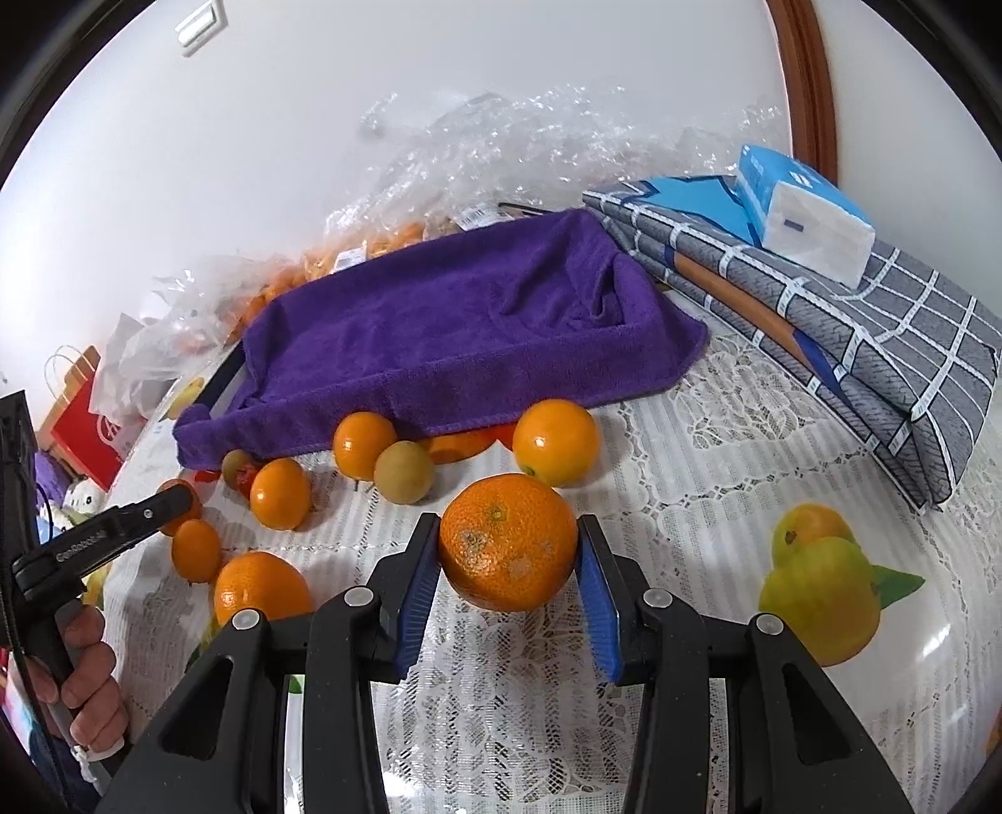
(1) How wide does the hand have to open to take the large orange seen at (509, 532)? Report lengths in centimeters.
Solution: 3.8
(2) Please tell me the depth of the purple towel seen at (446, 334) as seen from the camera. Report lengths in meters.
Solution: 0.247
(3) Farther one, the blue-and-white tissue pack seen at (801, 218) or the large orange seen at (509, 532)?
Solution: blue-and-white tissue pack
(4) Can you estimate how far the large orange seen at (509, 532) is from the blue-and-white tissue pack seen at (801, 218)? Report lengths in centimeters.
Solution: 26.3
